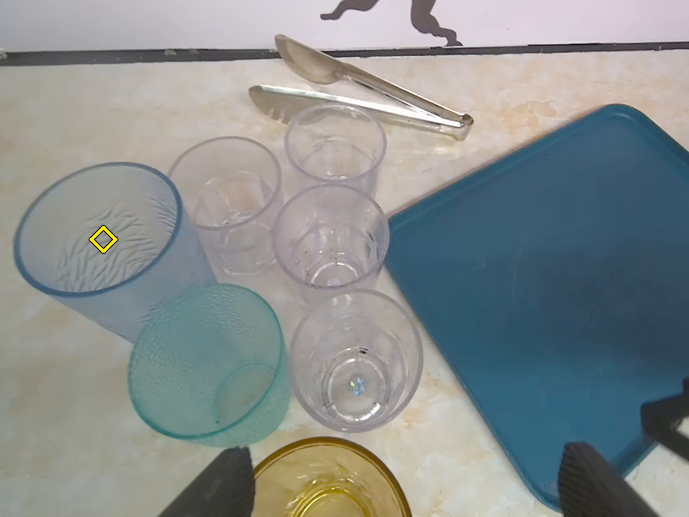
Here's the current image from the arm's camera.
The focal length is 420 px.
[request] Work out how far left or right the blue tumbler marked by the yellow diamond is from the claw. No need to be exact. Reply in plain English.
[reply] The horizontal offset in the image from the tool tip to the blue tumbler marked by the yellow diamond is 196 millimeters left.
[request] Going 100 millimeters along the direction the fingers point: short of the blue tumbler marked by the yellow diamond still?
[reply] yes
